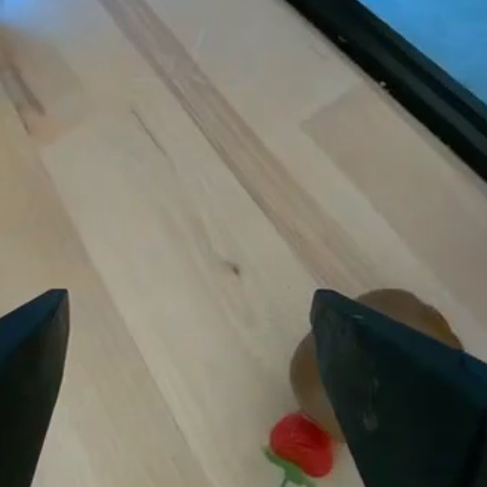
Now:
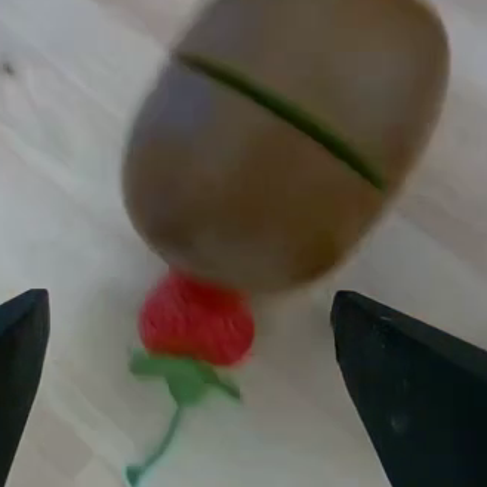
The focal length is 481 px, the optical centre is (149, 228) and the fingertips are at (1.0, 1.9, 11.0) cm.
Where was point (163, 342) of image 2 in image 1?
[282, 449]
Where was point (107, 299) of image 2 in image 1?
[255, 414]
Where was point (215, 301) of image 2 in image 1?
[317, 436]
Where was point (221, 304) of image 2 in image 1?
[320, 438]
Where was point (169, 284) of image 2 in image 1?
[295, 417]
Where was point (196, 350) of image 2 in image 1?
[298, 460]
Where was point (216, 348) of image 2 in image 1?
[314, 464]
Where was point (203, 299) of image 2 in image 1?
[311, 432]
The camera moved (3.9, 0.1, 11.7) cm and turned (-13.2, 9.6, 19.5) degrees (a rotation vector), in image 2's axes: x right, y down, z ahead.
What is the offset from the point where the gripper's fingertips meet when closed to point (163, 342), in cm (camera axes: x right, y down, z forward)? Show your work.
Same point in image 1: (282, 449)
Lens distortion: small
Corrected for the turn = (282, 449) rotated by (13.2, -9.6, -19.5) degrees = (235, 284)
Parallax in x = 235 − 163 = 72 px
Pixels from centre = 235 − 149 = 86 px
Depth = (focal length × move right − pixels from centre × move ahead) / parallax = (481 × 3.9 − 86 × 11.7) / 72 = (1875.9 − 1006.2) / 72 = 869.7 / 72 = 12.1 cm
Right of the camera = (x − centre x) × depth / focal length = (163 − 149) × 12.1 / 481 = 0.4 cm
Down from the camera = (y − centre y) × depth / focal length = (342 − 228) × 12.1 / 481 = 2.9 cm
Offset = (right, down, depth) − fingertips = (0.4, 2.9, 12.1) − (1.0, 1.9, 11.0) = (-0.6, 1.0, 1.1) cm
Between the fingers? maybe
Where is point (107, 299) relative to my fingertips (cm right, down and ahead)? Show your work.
Same point in image 1: (255, 414)
Lens distortion: small
Corrected for the turn = (255, 414) rotated by (13.2, -9.6, -19.5) degrees = (204, 265)
Parallax in x = 204 − 107 = 97 px
Pixels from centre = 204 − 149 = 55 px
Depth = (focal length × move right − pixels from centre × move ahead) / parallax = (481 × 3.9 − 55 × 11.7) / 97 = (1875.9 − 643.5) / 97 = 1232.4 / 97 = 12.7 cm
Right of the camera = (x − centre x) × depth / focal length = (107 − 149) × 12.7 / 481 = -1.1 cm
Down from the camera = (y − centre y) × depth / focal length = (299 − 228) × 12.7 / 481 = 1.9 cm
Offset = (right, down, depth) − fingertips = (-1.1, 1.9, 12.7) − (1.0, 1.9, 11.0) = (-2.1, 0.0, 1.7) cm
Between the fingers? no
